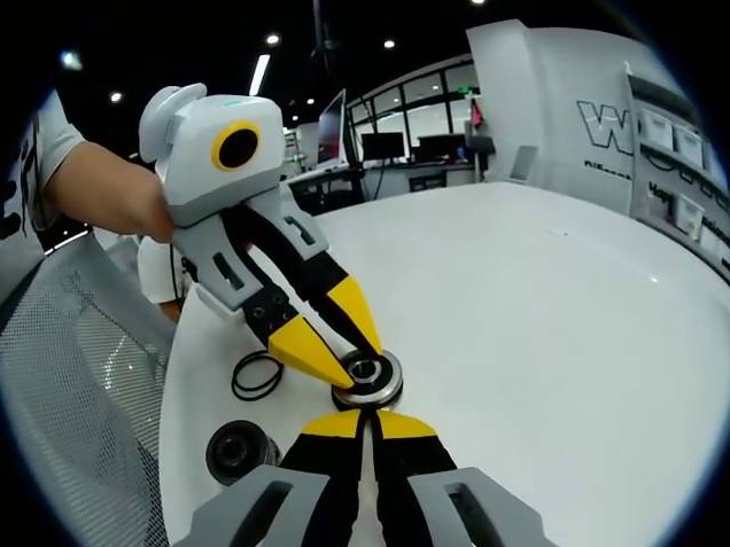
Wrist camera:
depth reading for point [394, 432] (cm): 7.6
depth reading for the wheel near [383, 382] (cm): 12.0
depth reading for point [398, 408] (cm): 12.2
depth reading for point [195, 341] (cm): 20.4
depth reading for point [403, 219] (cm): 45.8
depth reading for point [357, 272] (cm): 28.4
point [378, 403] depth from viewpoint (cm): 11.3
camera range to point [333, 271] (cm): 14.0
